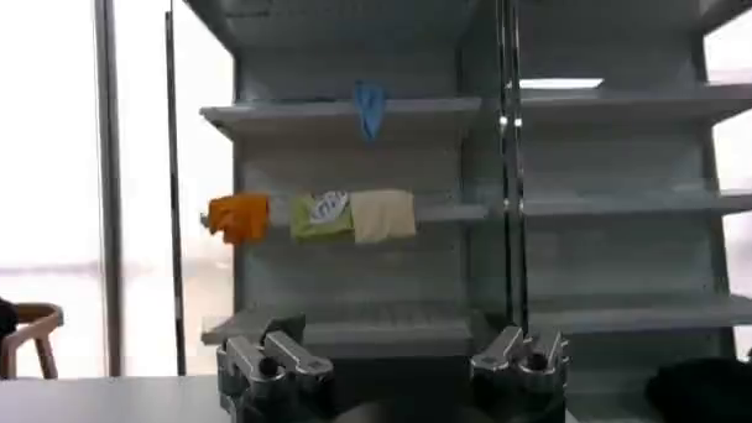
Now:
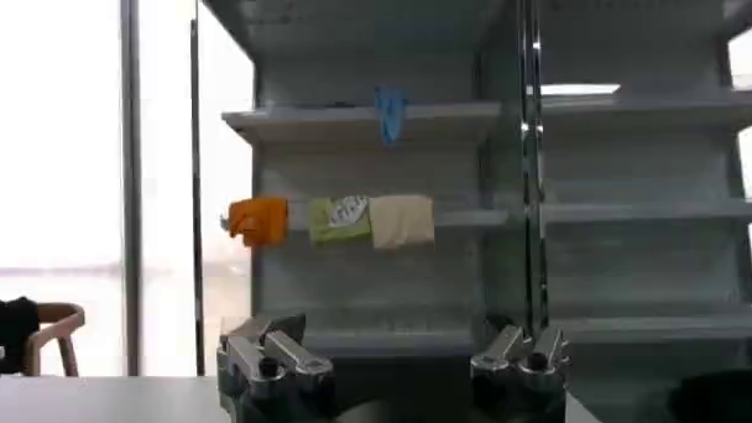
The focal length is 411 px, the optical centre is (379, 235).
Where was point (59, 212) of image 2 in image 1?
[35, 210]
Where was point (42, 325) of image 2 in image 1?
[18, 326]
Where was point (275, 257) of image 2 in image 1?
[257, 254]
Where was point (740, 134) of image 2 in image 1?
[714, 127]
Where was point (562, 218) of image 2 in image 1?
[541, 212]
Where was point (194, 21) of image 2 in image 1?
[169, 13]
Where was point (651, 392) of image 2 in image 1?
[629, 381]
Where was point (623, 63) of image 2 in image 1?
[602, 58]
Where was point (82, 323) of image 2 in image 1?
[60, 323]
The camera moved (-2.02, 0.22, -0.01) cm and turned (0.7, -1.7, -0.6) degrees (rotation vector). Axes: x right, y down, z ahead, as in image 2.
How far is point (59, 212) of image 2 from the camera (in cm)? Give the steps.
Match in image 1: (35, 210)
Lens distortion: small
Corrected for the turn = (35, 210) rotated by (-0.7, 1.7, 0.6) degrees = (56, 212)
Parallax in x = 56 − 59 = -3 px, too small to triangulate
Depth by eye ≈ 197.6 cm
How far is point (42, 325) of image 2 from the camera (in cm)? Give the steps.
Match in image 1: (18, 326)
Lens distortion: small
Corrected for the turn = (18, 326) rotated by (-0.7, 1.7, 0.6) degrees = (37, 325)
Parallax in x = 37 − 42 = -5 px, too small to triangulate
Depth by eye ≈ 179.9 cm
